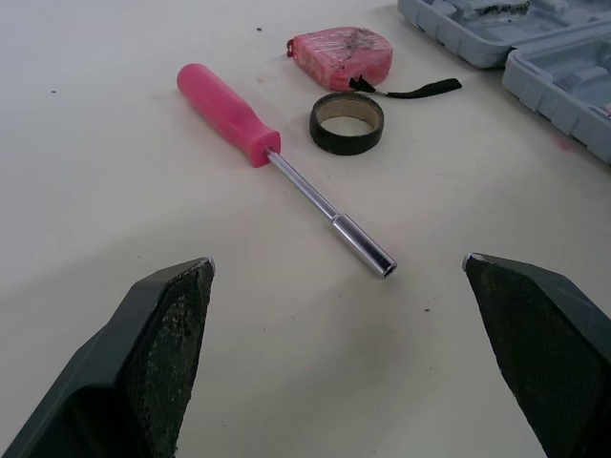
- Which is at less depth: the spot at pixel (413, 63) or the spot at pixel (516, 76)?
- Should be the spot at pixel (516, 76).
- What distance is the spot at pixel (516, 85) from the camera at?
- I'd estimate 8.9 in.
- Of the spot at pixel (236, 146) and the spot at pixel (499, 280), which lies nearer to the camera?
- The closer one is the spot at pixel (499, 280).
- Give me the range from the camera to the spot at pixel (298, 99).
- That's 9.0 in.
